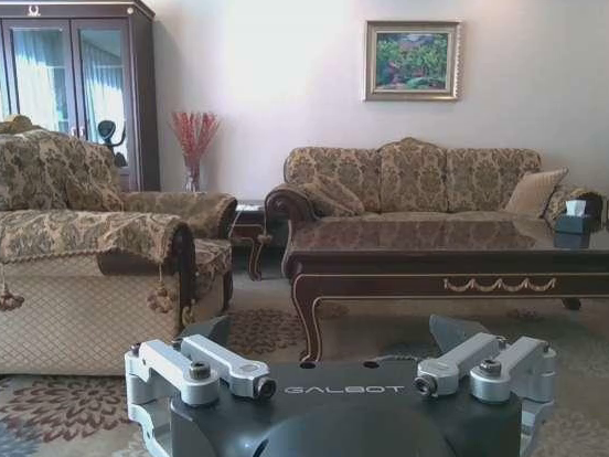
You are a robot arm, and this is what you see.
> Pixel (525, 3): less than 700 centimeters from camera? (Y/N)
Y.
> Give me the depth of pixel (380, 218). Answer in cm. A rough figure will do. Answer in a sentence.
The distance from the camera to pixel (380, 218) is 325 centimeters.
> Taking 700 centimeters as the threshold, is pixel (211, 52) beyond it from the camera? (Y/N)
N.
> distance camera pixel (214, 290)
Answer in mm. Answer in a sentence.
Pixel (214, 290) appears at a camera distance of 2184 millimeters.
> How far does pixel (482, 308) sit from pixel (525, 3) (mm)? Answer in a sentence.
Pixel (482, 308) lies at a distance from pixel (525, 3) of about 2669 millimeters.
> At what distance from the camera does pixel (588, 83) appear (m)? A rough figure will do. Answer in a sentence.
Looking through the camera, pixel (588, 83) is about 3.61 meters away.
